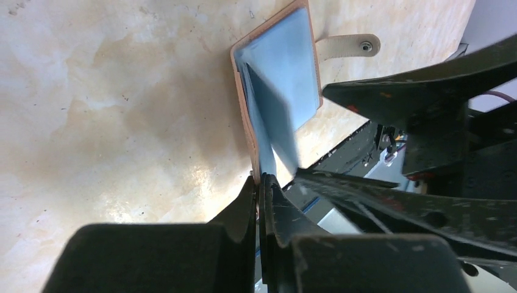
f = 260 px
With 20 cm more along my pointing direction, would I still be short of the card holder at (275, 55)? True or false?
False
